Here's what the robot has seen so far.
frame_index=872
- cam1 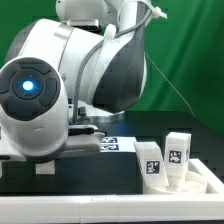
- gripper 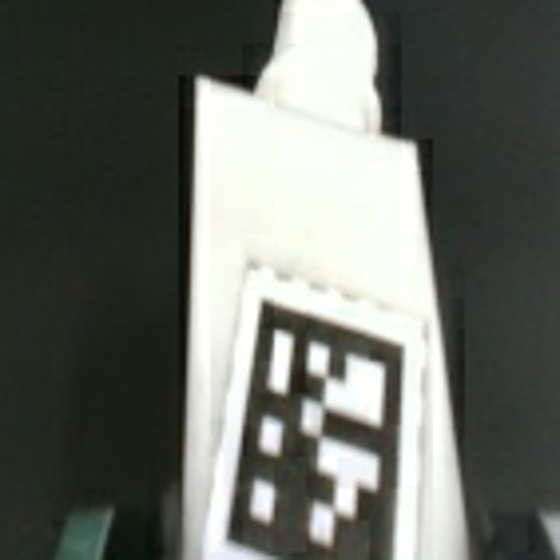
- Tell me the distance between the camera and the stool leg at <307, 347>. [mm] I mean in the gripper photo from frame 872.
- approximately 80 mm
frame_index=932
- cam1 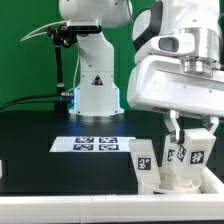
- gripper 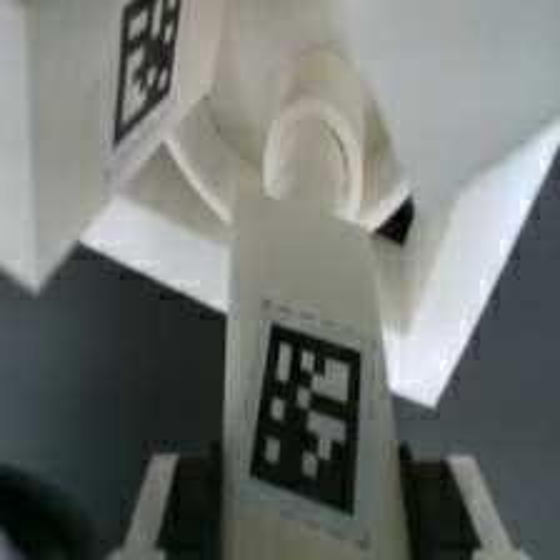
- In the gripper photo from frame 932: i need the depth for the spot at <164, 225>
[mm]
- approximately 149 mm
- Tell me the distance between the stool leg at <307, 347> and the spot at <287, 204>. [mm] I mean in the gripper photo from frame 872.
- approximately 11 mm
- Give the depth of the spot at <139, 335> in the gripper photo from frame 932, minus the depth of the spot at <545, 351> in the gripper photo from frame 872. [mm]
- 99 mm
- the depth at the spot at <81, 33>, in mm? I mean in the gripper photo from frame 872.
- approximately 152 mm
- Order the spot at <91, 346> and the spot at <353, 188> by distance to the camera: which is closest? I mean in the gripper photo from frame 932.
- the spot at <353, 188>
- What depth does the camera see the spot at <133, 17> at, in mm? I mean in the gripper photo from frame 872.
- approximately 155 mm
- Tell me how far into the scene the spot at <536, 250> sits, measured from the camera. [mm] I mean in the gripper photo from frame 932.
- approximately 158 mm
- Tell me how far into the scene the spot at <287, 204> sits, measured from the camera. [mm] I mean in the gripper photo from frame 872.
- approximately 77 mm
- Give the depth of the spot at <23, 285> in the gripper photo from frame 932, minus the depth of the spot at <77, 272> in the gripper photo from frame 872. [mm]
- 97 mm
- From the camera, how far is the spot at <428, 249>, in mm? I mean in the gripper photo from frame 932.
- approximately 134 mm
